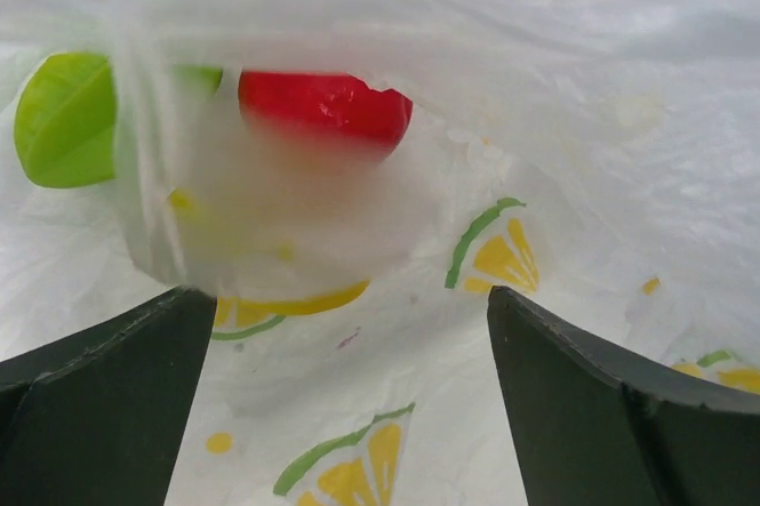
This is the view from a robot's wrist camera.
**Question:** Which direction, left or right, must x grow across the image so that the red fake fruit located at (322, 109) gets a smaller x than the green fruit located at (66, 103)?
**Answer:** Left

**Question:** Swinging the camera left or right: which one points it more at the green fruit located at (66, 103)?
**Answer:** Left

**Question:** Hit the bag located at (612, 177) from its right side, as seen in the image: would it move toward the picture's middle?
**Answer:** Yes

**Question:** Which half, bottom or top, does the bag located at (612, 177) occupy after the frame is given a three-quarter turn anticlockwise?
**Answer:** Bottom

